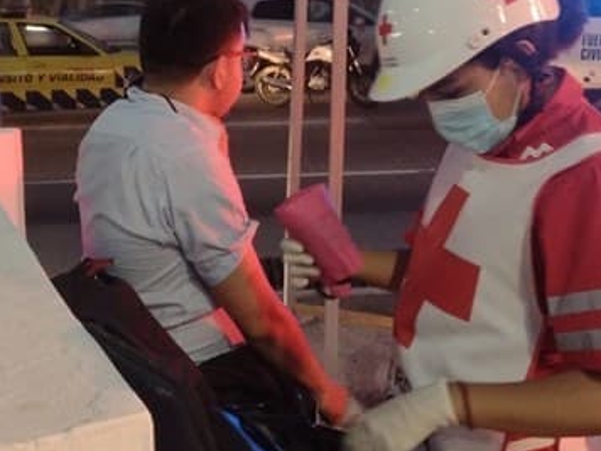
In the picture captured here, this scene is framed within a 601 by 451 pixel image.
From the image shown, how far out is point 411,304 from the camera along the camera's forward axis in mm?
1854

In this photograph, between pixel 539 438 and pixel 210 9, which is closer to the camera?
pixel 539 438

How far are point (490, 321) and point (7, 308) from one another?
30.8 inches

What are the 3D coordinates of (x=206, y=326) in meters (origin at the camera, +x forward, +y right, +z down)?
(2.52, -0.23, 0.25)

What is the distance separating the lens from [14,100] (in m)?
15.3

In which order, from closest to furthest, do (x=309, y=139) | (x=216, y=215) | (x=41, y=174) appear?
(x=216, y=215)
(x=41, y=174)
(x=309, y=139)

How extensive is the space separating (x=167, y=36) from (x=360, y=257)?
30.2 inches

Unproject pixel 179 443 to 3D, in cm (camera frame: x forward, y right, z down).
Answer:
(148, -17, 31)

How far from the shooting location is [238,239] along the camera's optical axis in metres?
2.43

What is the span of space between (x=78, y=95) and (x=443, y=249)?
1431 centimetres

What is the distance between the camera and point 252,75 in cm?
1625

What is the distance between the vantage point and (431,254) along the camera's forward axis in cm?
181

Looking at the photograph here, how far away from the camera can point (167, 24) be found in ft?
8.43

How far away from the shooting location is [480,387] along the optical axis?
164 cm

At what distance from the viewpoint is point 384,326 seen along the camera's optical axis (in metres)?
5.79

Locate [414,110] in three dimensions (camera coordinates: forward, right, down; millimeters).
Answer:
(14915, 1673, -1689)

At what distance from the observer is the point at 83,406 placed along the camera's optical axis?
1.17 meters

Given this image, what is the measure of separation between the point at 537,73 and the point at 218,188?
890mm

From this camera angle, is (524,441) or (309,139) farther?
(309,139)

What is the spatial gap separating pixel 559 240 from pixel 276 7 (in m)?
16.8

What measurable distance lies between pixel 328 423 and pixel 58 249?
5.11 m

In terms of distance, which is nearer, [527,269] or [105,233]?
[527,269]

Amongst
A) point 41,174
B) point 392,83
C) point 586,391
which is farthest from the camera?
point 41,174
